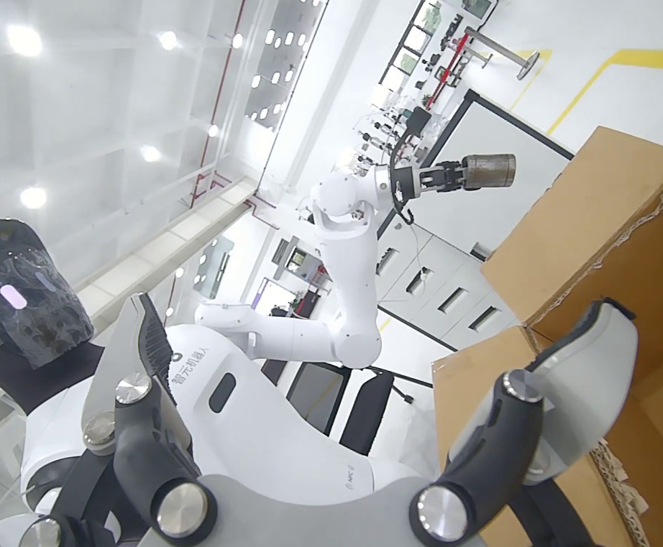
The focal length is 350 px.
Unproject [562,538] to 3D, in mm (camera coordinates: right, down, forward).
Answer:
(52, 60, 81)

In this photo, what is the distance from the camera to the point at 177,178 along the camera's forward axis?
5.24 meters

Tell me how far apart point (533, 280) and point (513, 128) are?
561 mm

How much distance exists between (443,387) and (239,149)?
632.6 cm

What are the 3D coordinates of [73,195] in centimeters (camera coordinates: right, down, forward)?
(-298.9, -85.4, 390.4)

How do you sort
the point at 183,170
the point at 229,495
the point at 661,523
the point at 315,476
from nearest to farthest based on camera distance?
the point at 229,495 → the point at 661,523 → the point at 315,476 → the point at 183,170

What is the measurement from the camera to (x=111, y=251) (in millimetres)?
4771

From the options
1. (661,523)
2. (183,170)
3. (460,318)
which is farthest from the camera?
(183,170)

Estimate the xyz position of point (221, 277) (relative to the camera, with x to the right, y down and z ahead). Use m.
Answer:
(-1.961, 0.157, 6.230)

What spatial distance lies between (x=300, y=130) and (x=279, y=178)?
3.038 feet

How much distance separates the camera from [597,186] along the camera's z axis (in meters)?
0.40

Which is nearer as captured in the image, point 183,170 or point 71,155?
point 71,155

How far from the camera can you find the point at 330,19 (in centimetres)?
492.1

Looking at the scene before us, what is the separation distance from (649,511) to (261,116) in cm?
631.5

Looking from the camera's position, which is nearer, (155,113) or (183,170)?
(155,113)

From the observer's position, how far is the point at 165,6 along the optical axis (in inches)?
145.07

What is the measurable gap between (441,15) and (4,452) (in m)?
7.54

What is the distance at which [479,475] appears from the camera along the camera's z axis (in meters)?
0.07

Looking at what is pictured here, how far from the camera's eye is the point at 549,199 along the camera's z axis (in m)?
0.46

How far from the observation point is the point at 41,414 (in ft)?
1.33

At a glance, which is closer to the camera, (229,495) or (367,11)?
(229,495)

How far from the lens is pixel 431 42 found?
15.765ft

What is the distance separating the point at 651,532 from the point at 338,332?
1.796ft
